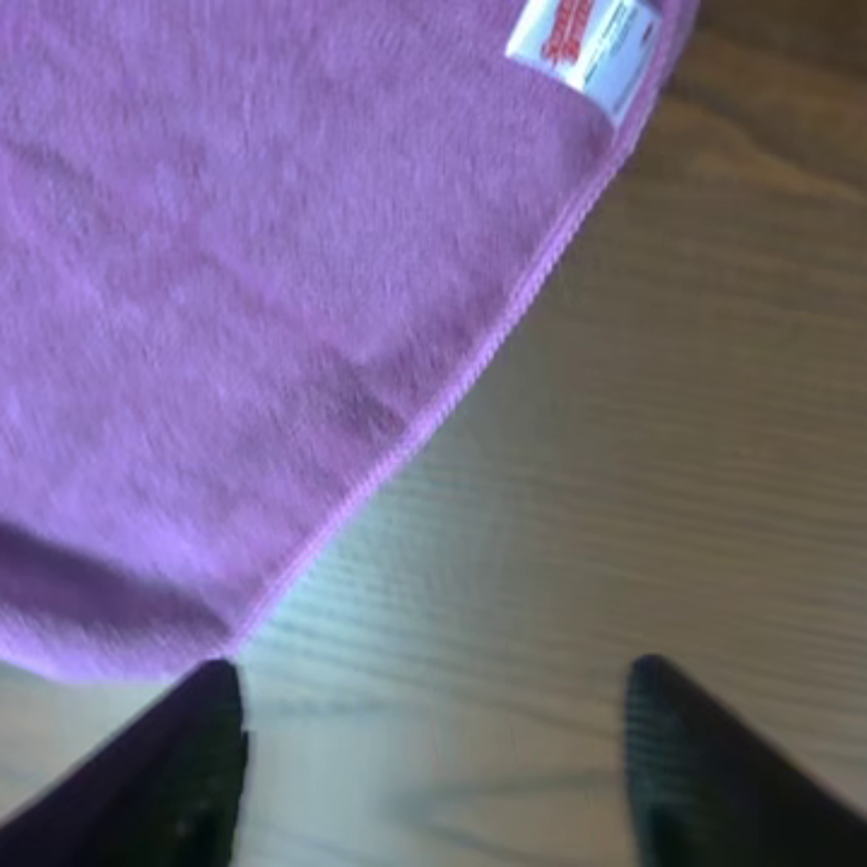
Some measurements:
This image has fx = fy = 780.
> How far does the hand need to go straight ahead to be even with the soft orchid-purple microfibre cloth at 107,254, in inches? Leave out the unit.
5.0
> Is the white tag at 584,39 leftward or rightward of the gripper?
right
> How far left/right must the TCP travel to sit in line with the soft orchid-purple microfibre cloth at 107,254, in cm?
left by 8.1
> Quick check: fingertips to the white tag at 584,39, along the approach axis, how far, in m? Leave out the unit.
0.116
